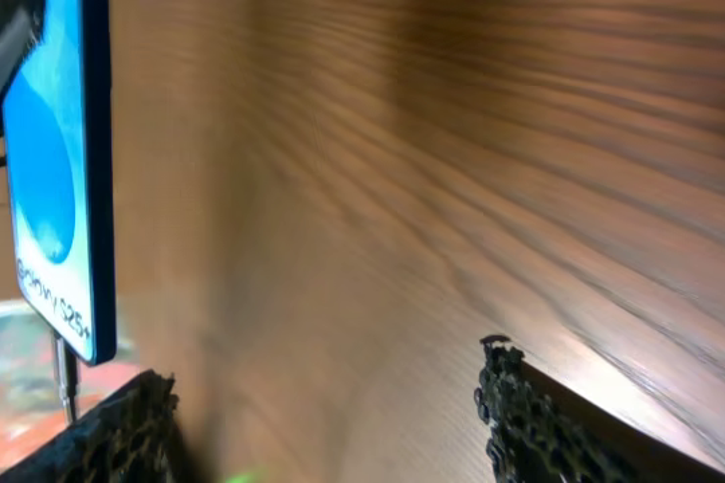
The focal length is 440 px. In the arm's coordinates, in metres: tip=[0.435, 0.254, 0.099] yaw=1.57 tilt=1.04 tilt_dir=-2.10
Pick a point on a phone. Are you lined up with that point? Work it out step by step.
Phone: pixel (57, 106)
Spot straight below the gripper: (552, 343)
Gap right in the image ≈ -0.058 m
Gap up in the image ≈ 0.071 m
Image right, in the arm's axes = (cos(yaw), sin(yaw)) = (cos(1.57), sin(1.57)) = (0.001, 1.000)
Image up, in the arm's axes = (-sin(yaw), cos(yaw)) = (-1.000, 0.001)
Move = gap right · image right + gap up · image up = -0.058 · (0.001, 1.000) + 0.071 · (-1.000, 0.001) = (-0.071, -0.058) m
New position = tip + move = (0.435, 0.254) + (-0.071, -0.058) = (0.364, 0.196) m
Distance to move = √((-0.071)² + (-0.058)²) = 0.092 m
Lined up (within 0.02 m)? 0.092 ≥ 0.02, so no
